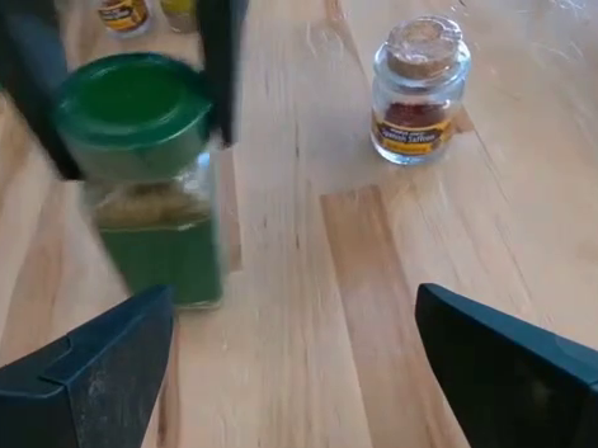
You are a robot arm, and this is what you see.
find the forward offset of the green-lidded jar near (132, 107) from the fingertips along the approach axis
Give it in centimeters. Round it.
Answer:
Close to 2 cm.
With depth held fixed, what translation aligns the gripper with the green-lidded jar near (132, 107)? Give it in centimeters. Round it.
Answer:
Approximately 4 cm to the left and 5 cm up.
